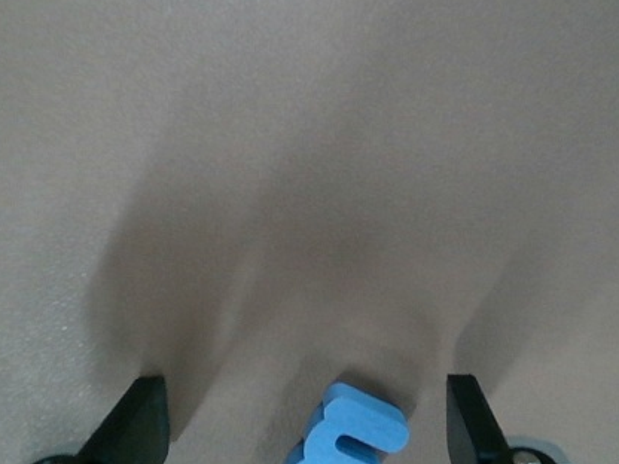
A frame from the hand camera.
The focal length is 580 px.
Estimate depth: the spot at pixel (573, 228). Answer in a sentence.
The camera sees the spot at pixel (573, 228) at a depth of 14.9cm.
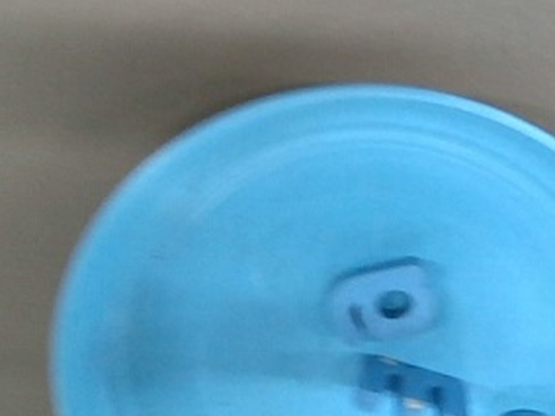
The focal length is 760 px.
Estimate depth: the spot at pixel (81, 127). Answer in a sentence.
The camera sees the spot at pixel (81, 127) at a depth of 24.6cm.
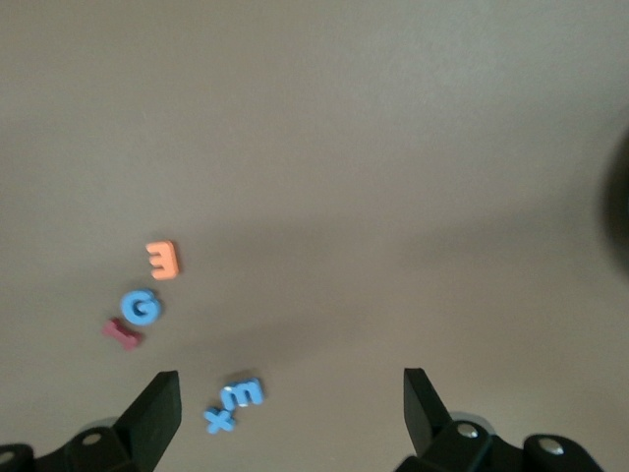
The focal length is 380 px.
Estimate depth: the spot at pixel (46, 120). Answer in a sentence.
The camera sees the spot at pixel (46, 120) at a depth of 31.4cm.
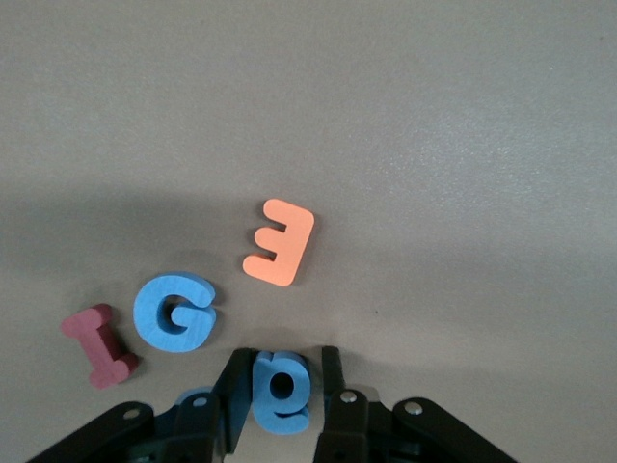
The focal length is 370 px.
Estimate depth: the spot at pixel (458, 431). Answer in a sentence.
The camera sees the spot at pixel (458, 431) at a depth of 9.8cm.
